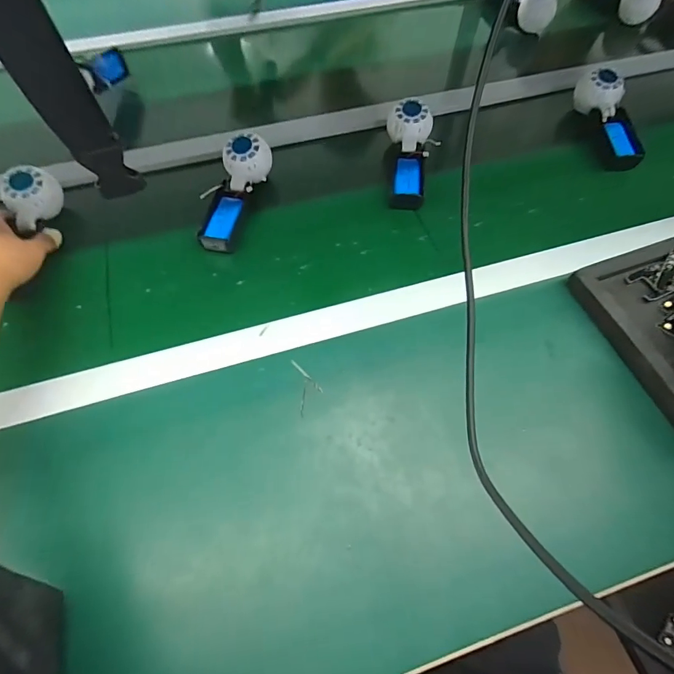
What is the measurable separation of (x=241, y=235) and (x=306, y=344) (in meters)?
0.180

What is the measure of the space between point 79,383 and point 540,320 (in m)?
0.482

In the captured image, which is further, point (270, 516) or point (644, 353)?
point (644, 353)

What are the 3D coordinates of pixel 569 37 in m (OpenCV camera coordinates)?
(0.490, -0.632, 0.863)

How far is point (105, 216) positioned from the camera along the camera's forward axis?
1.941 feet

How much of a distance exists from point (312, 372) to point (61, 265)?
34.3 centimetres

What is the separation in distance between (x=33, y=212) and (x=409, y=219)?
0.471 metres

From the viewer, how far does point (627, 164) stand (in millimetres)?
584

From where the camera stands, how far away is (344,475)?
383 mm

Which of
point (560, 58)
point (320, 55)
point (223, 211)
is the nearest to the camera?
point (223, 211)

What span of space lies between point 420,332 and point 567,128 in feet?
1.606

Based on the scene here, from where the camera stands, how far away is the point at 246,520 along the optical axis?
0.367 meters

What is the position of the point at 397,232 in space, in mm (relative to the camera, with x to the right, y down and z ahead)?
(79, -136, 534)

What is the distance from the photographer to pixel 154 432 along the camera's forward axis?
0.388m

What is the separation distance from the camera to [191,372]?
41.5 centimetres

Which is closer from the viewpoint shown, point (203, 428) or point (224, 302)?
point (203, 428)

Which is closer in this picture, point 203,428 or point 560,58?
point 203,428

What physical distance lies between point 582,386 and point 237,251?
41.8 centimetres

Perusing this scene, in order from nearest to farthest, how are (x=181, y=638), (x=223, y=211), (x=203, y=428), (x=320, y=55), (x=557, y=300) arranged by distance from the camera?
(x=181, y=638) < (x=203, y=428) < (x=557, y=300) < (x=223, y=211) < (x=320, y=55)

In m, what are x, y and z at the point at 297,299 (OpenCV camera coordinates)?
(-0.048, -0.045, 0.498)

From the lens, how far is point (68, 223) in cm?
56.0

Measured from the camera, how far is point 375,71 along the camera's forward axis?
1.058 metres

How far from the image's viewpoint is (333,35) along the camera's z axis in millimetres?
1032
